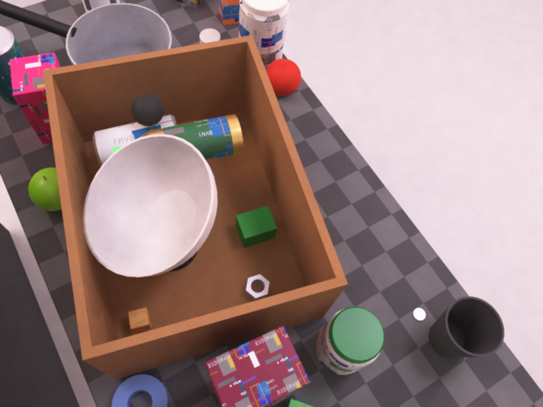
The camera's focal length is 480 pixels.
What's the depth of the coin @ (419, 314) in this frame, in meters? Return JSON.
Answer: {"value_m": 0.724}
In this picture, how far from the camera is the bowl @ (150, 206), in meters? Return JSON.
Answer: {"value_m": 0.665}
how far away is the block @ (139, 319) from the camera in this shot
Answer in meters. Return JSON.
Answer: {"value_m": 0.662}
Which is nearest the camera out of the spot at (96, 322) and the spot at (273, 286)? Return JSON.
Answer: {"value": "spot at (96, 322)"}
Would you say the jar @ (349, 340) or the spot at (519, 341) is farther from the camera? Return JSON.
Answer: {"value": "spot at (519, 341)"}
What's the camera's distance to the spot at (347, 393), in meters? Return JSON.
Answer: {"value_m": 0.668}
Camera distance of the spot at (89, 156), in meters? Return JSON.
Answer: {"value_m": 0.797}
